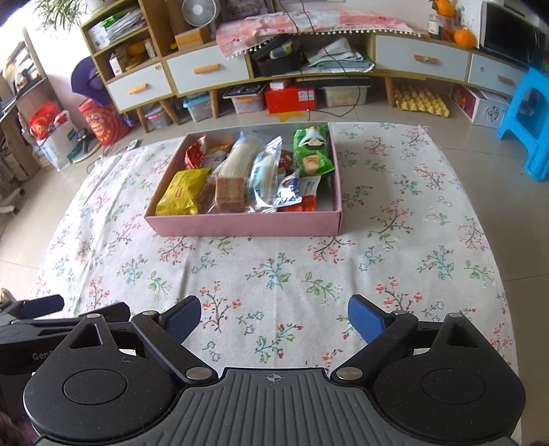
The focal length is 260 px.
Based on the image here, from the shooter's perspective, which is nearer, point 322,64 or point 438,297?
point 438,297

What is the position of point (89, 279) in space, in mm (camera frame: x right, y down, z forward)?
(-290, 66, 320)

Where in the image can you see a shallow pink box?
(240,224)

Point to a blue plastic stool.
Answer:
(528,117)

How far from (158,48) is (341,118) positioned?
0.890 meters

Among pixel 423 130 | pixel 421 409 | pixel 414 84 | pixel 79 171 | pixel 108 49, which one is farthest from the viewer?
pixel 79 171

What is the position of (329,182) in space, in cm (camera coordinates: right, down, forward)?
(7.7, -7.8, 35.3)

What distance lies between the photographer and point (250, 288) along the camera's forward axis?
0.281 meters

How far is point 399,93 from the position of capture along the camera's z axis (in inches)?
39.68

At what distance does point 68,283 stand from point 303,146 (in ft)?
1.443

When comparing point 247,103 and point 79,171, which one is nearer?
point 247,103

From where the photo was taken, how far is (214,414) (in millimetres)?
42

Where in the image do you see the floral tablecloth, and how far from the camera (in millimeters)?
(412, 240), 280 millimeters

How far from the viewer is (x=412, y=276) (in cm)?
25.5

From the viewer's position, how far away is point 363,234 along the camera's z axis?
29.6 centimetres

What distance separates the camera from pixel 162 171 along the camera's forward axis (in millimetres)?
435

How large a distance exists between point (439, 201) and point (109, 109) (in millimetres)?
1627

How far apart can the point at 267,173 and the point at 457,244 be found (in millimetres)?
259

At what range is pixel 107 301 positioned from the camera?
0.293 metres

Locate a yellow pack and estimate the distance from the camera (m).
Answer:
(180, 193), 0.306 m

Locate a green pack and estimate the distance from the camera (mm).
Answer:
(313, 151), 332 mm

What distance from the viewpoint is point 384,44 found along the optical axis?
748mm
